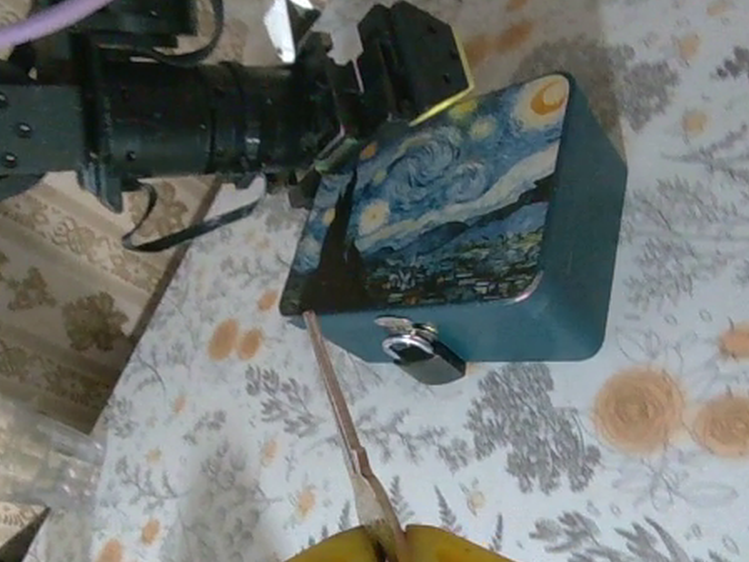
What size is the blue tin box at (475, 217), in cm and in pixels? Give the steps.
Physical size ≈ 18.3 cm
Opposite edges: (309, 217), (619, 217)
Size in the image = 619 − 309 = 310 px
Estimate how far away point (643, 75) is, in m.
0.386
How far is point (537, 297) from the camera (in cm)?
27.9
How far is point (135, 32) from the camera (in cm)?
28.8
